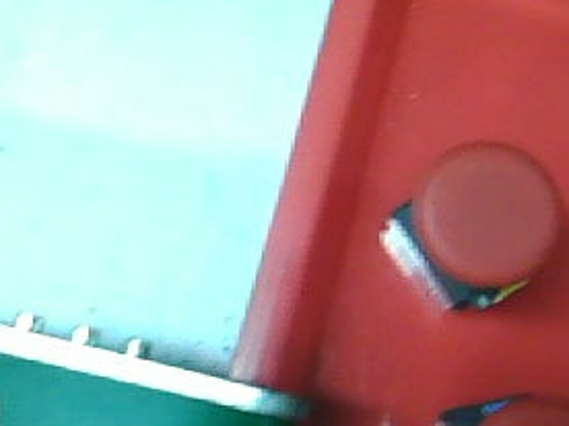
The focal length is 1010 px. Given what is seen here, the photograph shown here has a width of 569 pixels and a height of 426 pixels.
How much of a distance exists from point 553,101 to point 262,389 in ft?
0.483

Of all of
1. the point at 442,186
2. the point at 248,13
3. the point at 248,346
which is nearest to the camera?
the point at 442,186

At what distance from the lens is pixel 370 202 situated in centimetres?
32.6

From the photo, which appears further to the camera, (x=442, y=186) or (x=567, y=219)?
(x=567, y=219)

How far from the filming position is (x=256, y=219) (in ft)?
1.073

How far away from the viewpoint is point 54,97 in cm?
33.5

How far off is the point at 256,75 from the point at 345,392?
0.107 meters

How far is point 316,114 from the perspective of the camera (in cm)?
30.2

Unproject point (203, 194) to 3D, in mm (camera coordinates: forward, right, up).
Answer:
(329, -26, 6)

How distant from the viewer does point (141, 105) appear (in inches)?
13.16

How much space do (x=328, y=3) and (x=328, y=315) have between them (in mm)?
105

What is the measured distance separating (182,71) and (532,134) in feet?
0.386

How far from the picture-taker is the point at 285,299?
291mm

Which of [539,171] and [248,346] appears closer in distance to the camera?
[539,171]

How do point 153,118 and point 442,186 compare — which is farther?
point 153,118

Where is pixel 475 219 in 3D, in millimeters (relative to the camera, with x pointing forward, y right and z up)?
(249, 47, -2)

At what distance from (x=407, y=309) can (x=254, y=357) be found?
2.30 inches

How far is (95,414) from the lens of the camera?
250 millimetres

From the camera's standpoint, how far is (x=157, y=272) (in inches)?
12.79

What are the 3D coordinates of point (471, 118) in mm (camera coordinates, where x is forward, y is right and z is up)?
(331, 62, 31)

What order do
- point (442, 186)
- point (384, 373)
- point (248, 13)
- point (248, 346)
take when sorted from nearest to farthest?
1. point (442, 186)
2. point (248, 346)
3. point (384, 373)
4. point (248, 13)

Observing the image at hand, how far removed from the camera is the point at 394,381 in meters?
0.316

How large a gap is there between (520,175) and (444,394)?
0.092m
